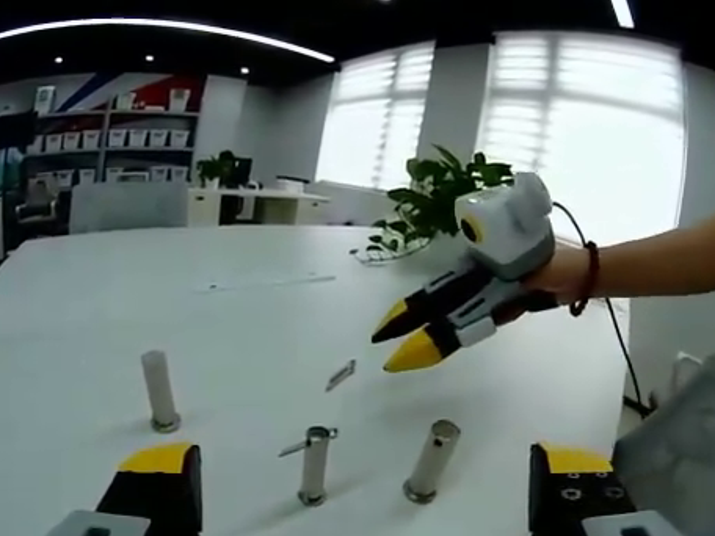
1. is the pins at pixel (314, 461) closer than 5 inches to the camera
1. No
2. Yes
1
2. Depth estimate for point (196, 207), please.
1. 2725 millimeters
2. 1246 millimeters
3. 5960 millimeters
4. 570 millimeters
1
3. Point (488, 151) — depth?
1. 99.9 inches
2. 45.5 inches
1
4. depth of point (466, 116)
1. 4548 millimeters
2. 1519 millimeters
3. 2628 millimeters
3
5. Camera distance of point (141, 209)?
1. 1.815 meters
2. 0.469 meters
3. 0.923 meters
3
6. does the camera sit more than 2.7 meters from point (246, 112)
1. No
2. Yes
2
